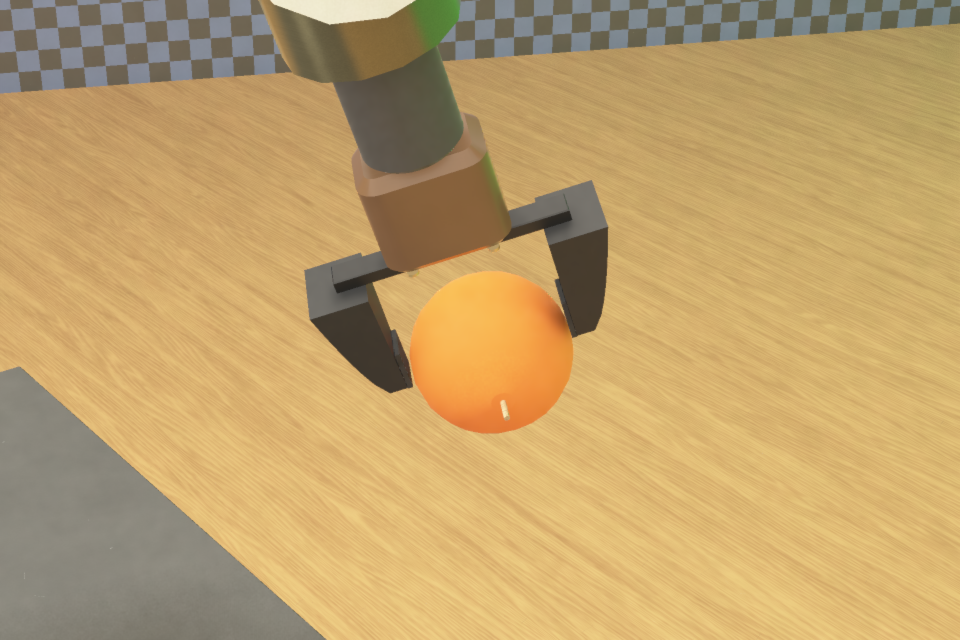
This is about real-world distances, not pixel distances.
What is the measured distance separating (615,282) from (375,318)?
7.754ft

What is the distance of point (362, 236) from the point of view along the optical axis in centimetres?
321.8

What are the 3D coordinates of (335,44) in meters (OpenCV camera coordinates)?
(-0.051, -0.096, 0.591)

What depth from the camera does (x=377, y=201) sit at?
65.3 cm

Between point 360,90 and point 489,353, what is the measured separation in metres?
0.138

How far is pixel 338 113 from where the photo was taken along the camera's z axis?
384.2cm

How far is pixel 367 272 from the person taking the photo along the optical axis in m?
0.689

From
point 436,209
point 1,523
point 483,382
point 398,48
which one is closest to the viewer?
point 398,48

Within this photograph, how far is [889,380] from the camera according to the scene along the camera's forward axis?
271.1 cm

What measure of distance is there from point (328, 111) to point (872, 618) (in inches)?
82.29

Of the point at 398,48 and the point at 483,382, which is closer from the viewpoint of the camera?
the point at 398,48

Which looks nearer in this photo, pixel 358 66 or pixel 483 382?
pixel 358 66

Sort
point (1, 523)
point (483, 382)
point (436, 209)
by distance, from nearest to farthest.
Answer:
point (436, 209) < point (483, 382) < point (1, 523)

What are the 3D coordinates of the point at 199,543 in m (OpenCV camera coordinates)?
(-0.170, 0.135, 1.022)

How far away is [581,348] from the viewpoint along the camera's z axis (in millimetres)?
2806

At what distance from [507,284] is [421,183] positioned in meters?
0.088

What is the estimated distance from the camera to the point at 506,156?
3.602 meters

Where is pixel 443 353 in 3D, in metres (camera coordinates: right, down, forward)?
(-0.015, 0.014, 0.711)

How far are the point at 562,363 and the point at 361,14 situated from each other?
215 millimetres

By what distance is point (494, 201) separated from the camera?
2.175 feet

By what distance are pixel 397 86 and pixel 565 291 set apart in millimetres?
129

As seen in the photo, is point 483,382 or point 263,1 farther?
point 483,382

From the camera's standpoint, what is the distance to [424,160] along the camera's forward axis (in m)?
0.641
